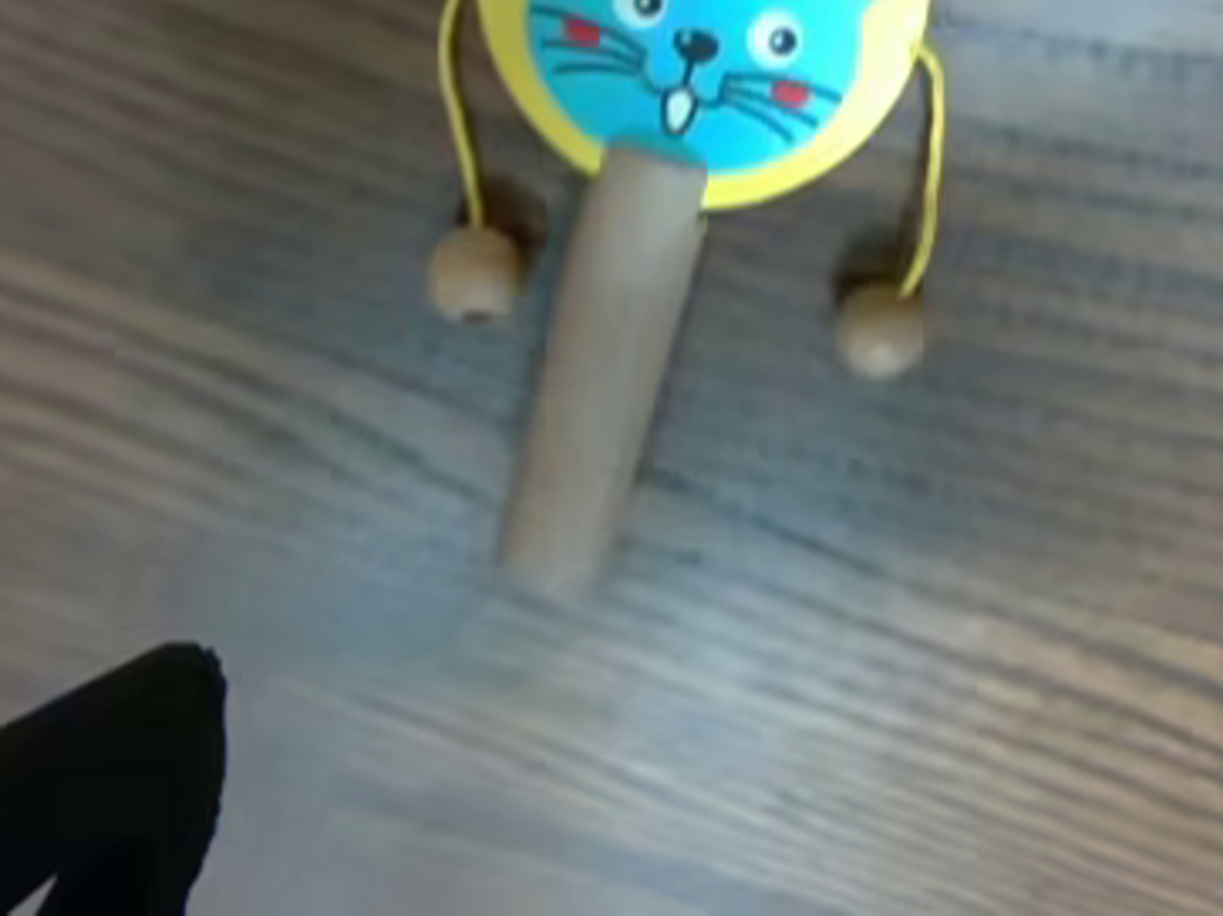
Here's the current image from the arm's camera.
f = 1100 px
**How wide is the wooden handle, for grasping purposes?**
0.6 inches

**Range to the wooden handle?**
5.1 inches

